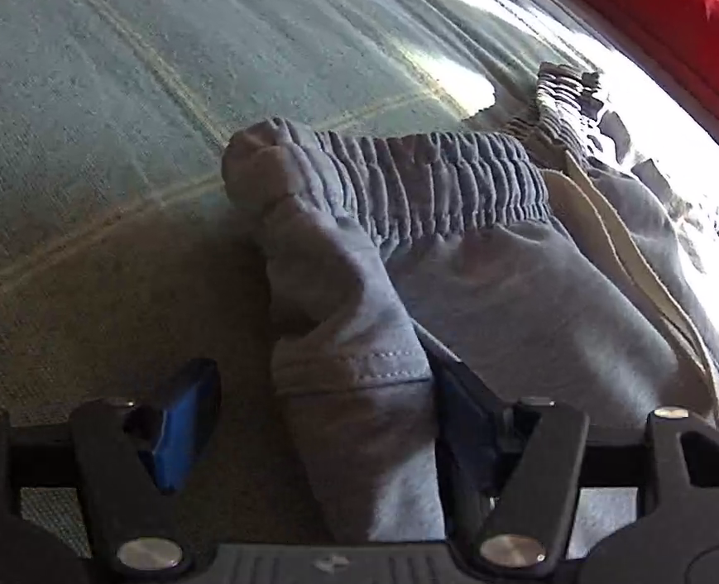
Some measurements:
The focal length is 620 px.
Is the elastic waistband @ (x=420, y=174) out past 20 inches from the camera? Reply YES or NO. NO
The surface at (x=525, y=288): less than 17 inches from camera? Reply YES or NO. YES
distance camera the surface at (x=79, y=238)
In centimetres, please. roughly 16.2 centimetres
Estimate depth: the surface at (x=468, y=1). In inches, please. roughly 17.3 inches
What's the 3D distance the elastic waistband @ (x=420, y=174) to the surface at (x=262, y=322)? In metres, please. roughly 0.066 metres
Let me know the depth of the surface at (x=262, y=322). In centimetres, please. roughly 17.6 centimetres
